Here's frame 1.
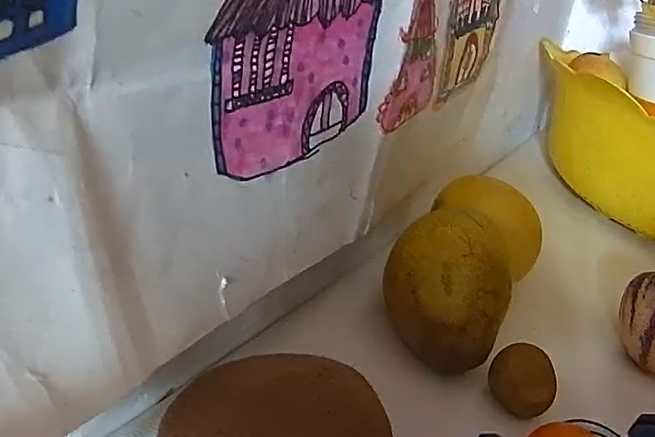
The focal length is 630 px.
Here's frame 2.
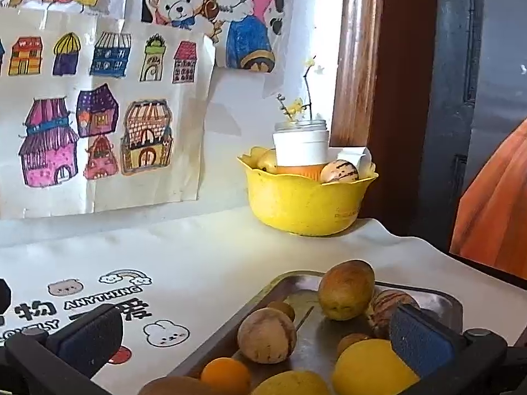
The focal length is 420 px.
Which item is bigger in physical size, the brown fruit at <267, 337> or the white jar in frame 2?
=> The white jar
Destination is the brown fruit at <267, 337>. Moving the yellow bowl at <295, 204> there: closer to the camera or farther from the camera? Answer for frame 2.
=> Closer
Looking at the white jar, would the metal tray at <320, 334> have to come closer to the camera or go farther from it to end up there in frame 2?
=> Farther
